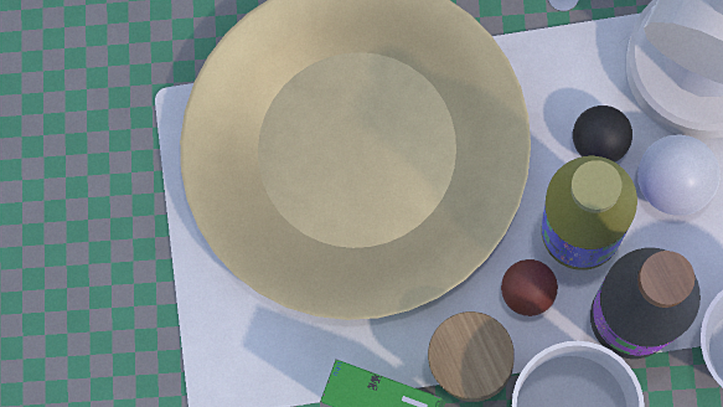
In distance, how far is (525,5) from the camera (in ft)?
3.56

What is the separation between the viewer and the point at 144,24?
1111mm

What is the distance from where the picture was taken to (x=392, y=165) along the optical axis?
3.501 feet

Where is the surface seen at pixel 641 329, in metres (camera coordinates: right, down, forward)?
(0.169, 0.076, 0.880)

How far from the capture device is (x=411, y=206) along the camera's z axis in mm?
1061

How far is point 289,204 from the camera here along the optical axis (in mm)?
1070

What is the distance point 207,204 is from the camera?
1.06 m

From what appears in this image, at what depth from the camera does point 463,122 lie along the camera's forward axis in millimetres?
1065

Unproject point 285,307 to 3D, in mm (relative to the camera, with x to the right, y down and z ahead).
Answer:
(-53, 73, 1037)

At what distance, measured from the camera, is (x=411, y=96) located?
1.07m

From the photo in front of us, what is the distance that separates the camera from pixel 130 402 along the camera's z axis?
3.489 feet

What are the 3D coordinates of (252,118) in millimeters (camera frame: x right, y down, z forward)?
(-81, -63, 1081)
